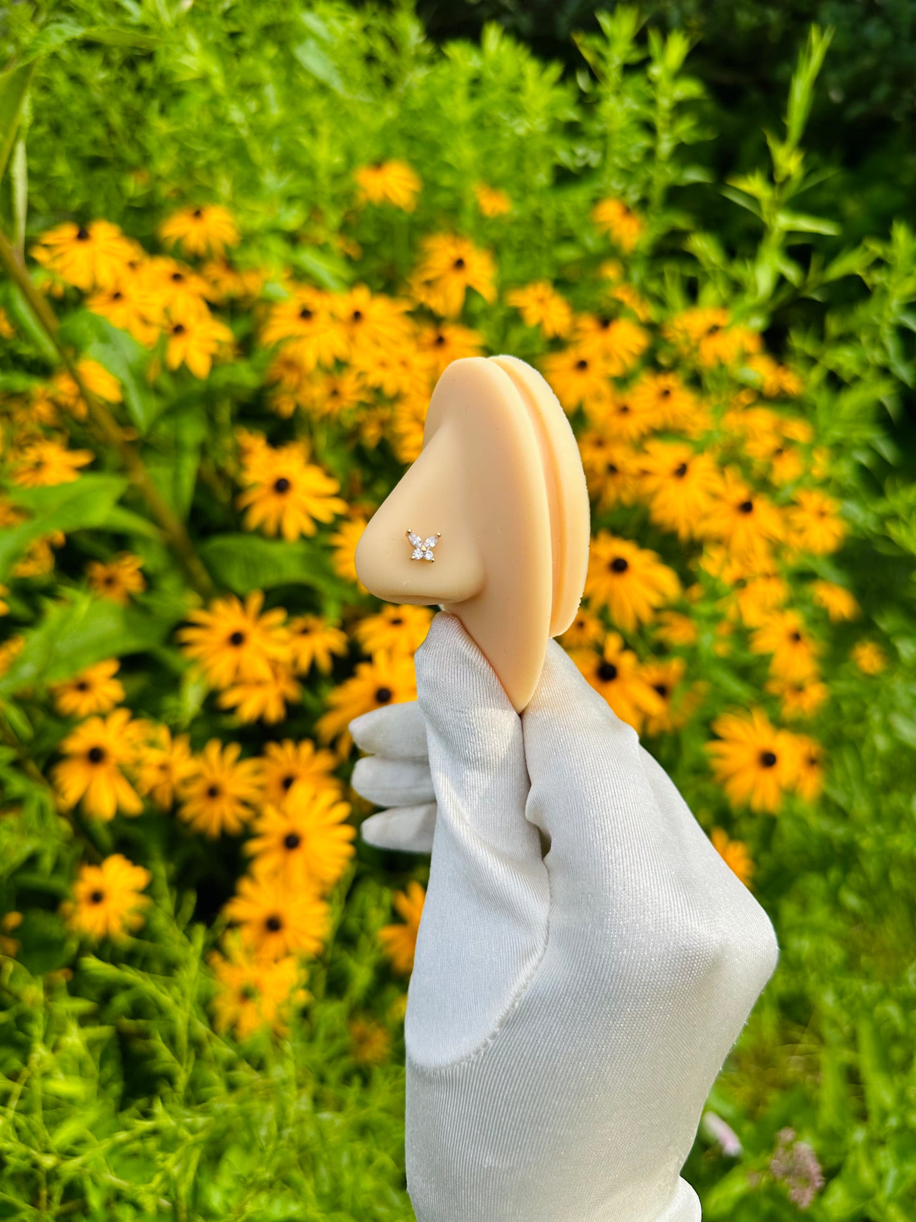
Is the black-eyed susan flower at (236,639) small enough across to fit a 4.1 centimetres opening? No.
